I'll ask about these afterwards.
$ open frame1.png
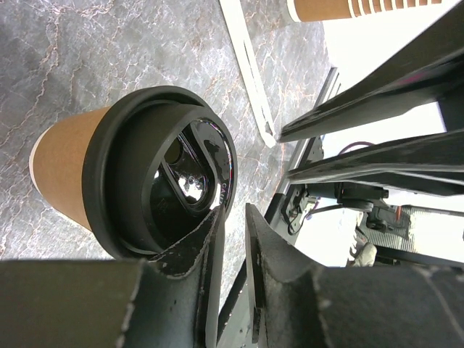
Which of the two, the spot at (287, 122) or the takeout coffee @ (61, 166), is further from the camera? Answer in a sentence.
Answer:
The spot at (287, 122) is deeper.
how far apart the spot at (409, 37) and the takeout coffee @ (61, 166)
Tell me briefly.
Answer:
66 centimeters
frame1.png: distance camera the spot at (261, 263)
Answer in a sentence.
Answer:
It's roughly 8 centimeters from the lens.
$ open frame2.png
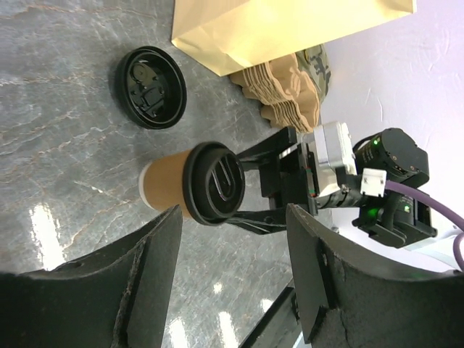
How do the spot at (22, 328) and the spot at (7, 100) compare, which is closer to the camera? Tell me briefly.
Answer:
Closer: the spot at (22, 328)
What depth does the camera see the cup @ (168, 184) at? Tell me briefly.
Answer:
Around 29 centimeters.
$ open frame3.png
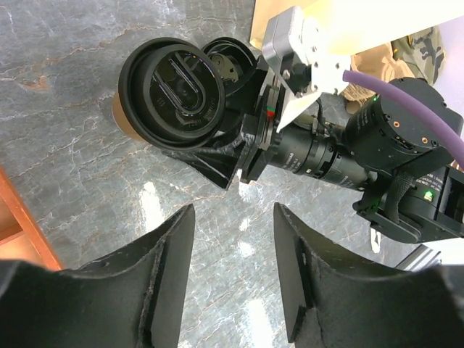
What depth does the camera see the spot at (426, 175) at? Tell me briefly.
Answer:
Roughly 24 centimeters from the viewpoint.
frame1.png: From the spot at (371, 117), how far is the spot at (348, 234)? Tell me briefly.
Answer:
Somewhere around 86 centimeters.
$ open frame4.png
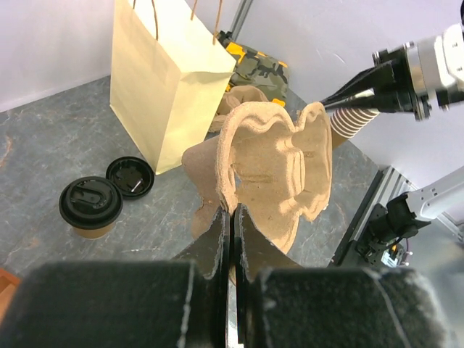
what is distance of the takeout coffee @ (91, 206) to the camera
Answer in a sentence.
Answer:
That's 42 centimeters.
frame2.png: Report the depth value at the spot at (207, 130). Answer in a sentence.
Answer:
I'd say 43 centimeters.
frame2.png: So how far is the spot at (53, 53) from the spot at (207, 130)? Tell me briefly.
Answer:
Just about 22 centimeters.
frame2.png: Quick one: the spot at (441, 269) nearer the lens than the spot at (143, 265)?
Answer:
no
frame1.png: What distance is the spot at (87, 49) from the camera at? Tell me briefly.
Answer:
19 centimeters from the camera.
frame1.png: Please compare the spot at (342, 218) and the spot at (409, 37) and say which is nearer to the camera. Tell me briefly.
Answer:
Going with the spot at (409, 37).
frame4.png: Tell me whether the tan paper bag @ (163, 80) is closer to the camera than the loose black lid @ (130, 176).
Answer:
yes
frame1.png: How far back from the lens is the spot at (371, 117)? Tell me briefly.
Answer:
Depth: 13 centimeters.
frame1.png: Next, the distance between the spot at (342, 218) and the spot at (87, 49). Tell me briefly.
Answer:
About 79 centimeters.
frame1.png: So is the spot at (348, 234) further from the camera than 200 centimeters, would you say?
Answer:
no
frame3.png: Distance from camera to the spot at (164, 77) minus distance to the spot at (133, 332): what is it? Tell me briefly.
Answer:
About 14 centimeters.
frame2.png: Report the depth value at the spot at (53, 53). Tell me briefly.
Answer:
About 26 centimeters from the camera.
